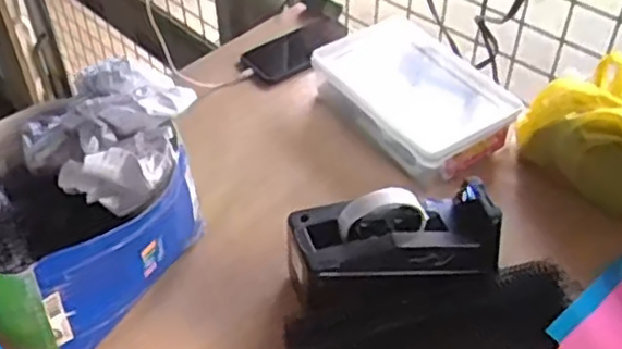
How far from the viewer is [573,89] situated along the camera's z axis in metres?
0.831

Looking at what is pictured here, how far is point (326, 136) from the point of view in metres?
0.939

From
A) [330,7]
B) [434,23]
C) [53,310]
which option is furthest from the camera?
[330,7]

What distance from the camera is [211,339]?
2.336 ft

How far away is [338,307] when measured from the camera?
73.1 centimetres

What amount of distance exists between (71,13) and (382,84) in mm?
1277

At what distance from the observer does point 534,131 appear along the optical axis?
0.867 metres

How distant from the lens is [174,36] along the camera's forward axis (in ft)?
4.702

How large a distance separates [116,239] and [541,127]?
50.6cm

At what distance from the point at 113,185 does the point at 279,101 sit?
36.6 centimetres

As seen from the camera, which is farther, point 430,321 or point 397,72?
point 397,72

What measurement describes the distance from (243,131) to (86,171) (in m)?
0.316

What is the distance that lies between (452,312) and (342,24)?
547 millimetres

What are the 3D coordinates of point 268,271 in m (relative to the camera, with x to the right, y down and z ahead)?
(-0.045, 0.102, 0.763)

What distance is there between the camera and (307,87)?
0.981 m

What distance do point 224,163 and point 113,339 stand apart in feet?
0.874

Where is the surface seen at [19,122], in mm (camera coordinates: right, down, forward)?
(-295, -53, 735)

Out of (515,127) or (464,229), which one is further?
(515,127)

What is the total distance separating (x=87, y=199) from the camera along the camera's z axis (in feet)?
2.194

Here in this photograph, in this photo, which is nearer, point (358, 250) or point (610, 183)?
point (358, 250)

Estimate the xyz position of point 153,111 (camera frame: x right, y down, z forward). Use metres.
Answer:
(-0.147, -0.059, 0.680)

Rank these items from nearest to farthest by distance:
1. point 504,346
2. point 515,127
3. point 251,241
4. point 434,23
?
1. point 504,346
2. point 251,241
3. point 515,127
4. point 434,23

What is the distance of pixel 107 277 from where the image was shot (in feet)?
2.134
